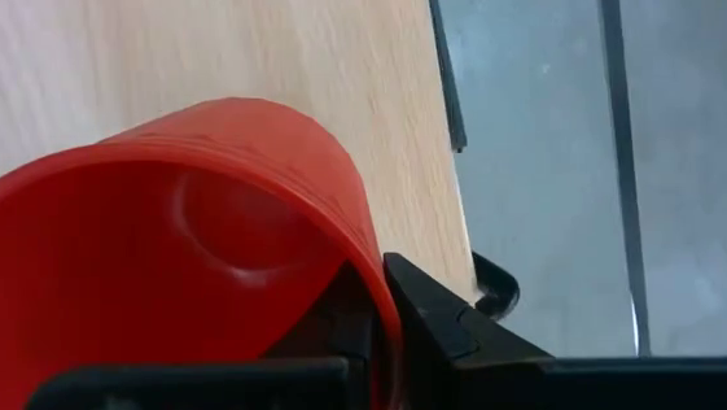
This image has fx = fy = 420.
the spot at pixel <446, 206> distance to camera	212 millimetres
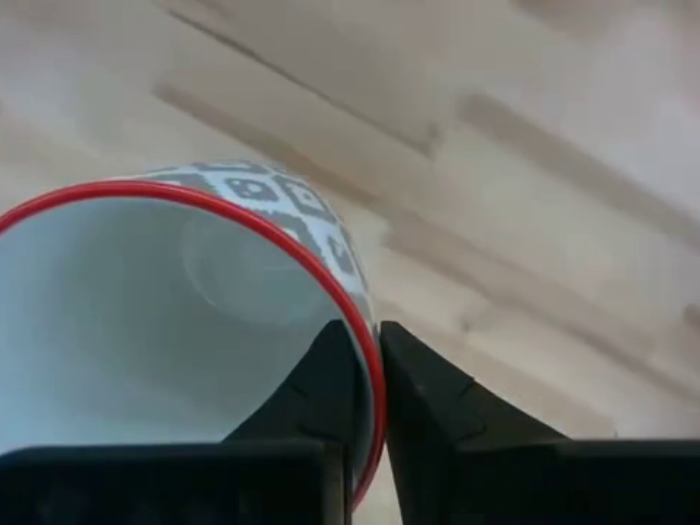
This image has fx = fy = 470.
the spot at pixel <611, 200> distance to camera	278 millimetres
